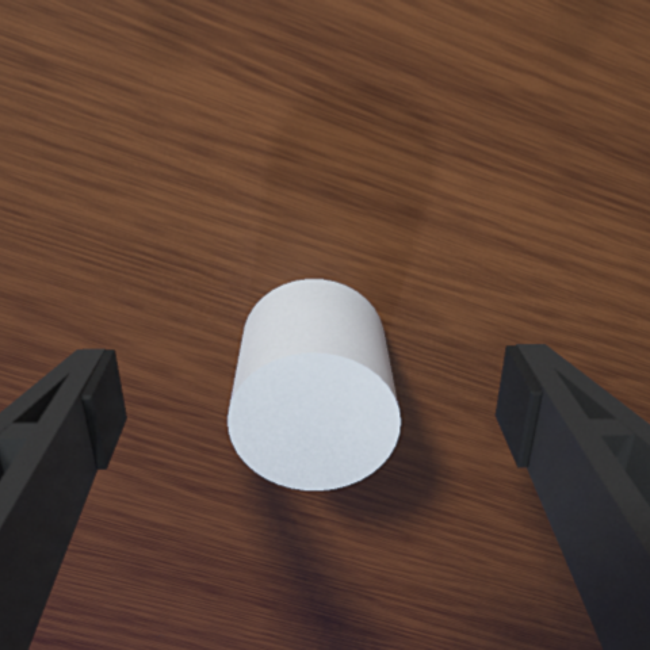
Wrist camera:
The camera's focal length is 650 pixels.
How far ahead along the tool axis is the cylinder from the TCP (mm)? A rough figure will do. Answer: 8
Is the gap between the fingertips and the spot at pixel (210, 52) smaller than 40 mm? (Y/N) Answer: N
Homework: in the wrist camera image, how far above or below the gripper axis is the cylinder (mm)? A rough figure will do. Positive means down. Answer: 7
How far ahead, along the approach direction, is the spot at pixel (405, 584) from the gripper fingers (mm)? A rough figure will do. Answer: 41
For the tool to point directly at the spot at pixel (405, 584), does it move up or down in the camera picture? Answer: down
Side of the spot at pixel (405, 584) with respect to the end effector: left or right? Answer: right
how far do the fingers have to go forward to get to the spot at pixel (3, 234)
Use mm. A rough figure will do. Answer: 40
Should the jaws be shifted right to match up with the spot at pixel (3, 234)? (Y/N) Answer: N
